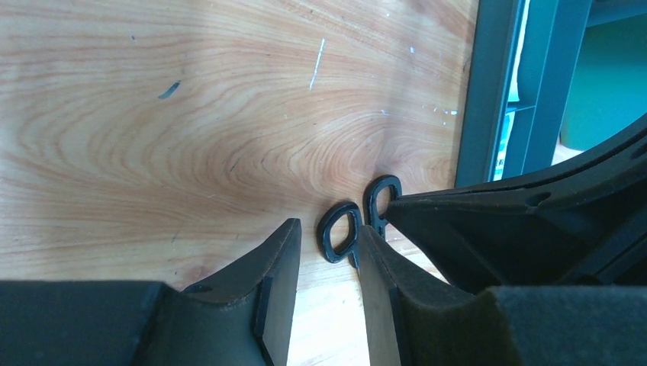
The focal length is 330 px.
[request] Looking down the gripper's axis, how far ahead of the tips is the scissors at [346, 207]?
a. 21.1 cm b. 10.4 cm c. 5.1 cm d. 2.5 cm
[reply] d. 2.5 cm
